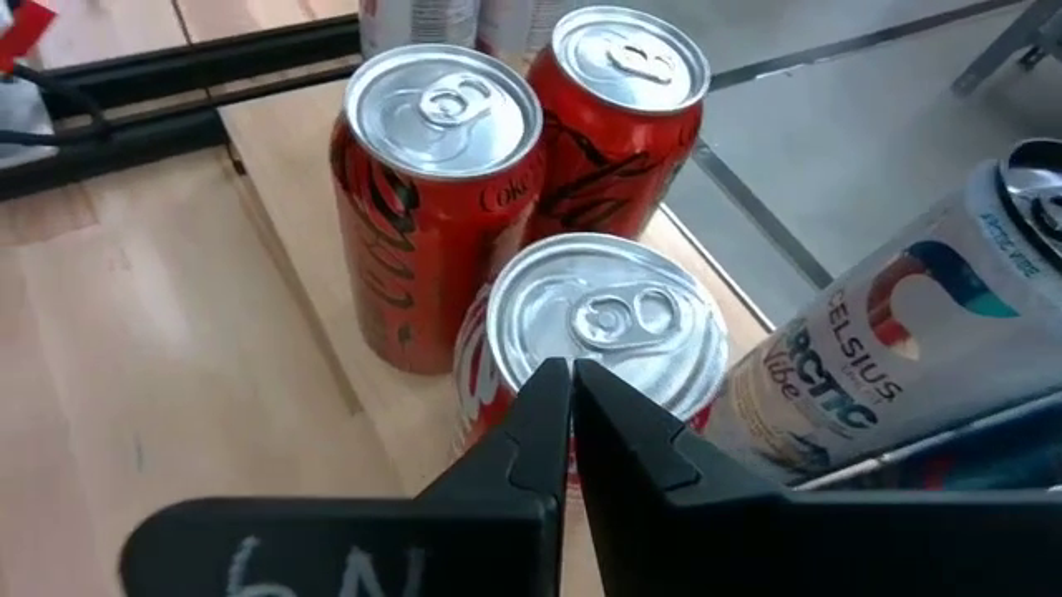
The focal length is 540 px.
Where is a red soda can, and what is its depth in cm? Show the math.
Pixel: (500, 198)
Opposite edges: (339, 208), (531, 208)
Size in the image = 531 − 339 = 192 px
Actual size ≈ 5.6 cm
Distance = focal length × actual size / size in the image = 540 × 5.6 / 192 = 15.8 cm
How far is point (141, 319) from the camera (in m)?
0.273
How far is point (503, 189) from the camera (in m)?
0.147
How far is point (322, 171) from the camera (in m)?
0.287
